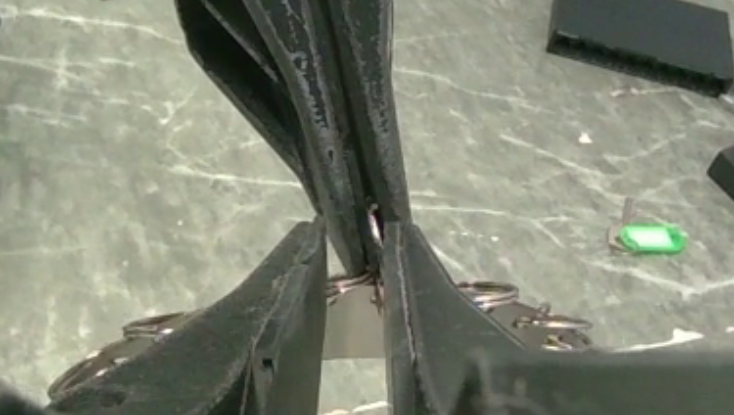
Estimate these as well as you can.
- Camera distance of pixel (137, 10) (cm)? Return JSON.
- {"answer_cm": 68.7}
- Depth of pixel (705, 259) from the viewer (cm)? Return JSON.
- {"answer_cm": 59.7}
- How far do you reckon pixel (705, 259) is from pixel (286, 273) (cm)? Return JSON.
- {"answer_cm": 54.1}
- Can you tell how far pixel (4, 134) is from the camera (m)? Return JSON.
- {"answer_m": 0.584}
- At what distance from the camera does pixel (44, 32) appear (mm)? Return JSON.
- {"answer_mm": 656}
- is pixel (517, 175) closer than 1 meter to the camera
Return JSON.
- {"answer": true}
